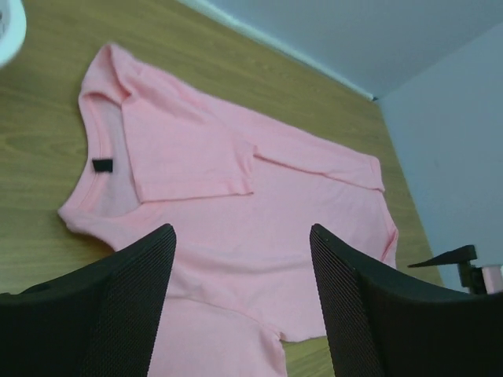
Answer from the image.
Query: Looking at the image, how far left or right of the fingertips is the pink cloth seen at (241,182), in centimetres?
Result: left 1.1
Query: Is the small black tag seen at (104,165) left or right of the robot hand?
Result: left
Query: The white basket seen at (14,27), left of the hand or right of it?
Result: left
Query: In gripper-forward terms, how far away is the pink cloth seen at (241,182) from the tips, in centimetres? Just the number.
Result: 20.6
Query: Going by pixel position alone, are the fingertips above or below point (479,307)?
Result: above
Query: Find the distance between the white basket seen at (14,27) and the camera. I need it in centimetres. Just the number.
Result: 23.0
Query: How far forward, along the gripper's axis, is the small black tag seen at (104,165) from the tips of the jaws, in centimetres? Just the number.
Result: 14.4
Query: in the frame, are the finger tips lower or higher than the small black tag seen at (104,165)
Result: lower
